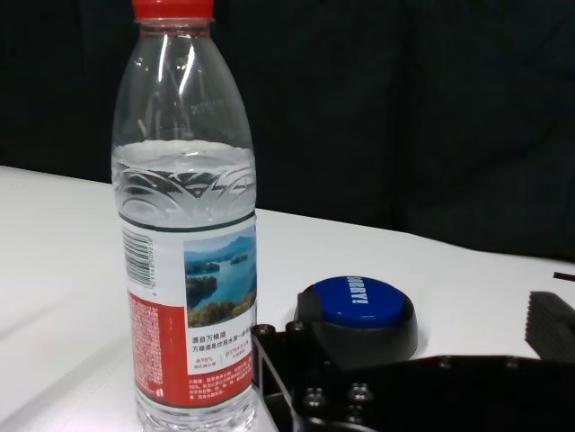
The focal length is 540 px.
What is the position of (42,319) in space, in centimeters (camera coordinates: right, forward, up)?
(-18.7, 40.6, -7.1)

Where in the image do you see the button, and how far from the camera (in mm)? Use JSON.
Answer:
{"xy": [359, 315], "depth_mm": 347}

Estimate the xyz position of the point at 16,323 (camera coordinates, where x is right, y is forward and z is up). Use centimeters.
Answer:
(-20.3, 40.0, -7.3)

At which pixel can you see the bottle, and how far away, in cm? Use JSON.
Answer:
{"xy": [184, 235], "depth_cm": 22.6}

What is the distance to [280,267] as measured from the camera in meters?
0.50

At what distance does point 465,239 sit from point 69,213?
1.454 ft

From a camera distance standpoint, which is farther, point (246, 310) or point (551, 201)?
point (551, 201)

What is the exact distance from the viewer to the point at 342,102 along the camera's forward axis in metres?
0.58

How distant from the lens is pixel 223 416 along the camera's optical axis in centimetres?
26.4

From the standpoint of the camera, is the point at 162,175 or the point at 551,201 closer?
the point at 162,175

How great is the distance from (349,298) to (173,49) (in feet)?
0.68

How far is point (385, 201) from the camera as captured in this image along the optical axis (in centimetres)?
62.0

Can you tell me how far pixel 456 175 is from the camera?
0.55m

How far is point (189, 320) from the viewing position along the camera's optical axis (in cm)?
24.1

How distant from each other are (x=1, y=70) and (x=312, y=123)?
0.43 meters

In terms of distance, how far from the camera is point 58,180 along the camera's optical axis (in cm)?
76.4

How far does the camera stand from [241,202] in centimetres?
23.7

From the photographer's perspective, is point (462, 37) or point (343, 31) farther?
point (343, 31)

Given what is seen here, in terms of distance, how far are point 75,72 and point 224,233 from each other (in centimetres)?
53.9
